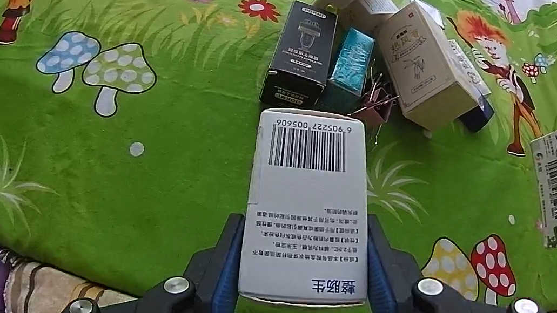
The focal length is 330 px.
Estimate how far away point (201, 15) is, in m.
0.266
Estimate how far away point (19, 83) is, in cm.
17.9
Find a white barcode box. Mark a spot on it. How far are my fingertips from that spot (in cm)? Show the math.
Where the fingertips would meet: pixel (300, 221), depth ≈ 13.1 cm
White barcode box: pixel (305, 230), depth ≈ 10.0 cm
Forward = object depth - fingertip depth = 10.0 - 13.1 = -3.1 cm
Right of the fingertips ≈ 0.2 cm
Down from the fingertips ≈ -0.5 cm
Total distance = √(forward² + right² + down²) = √((-3.1)² + 0.2² + (-0.5)²) = 3.1 cm
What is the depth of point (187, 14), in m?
0.264
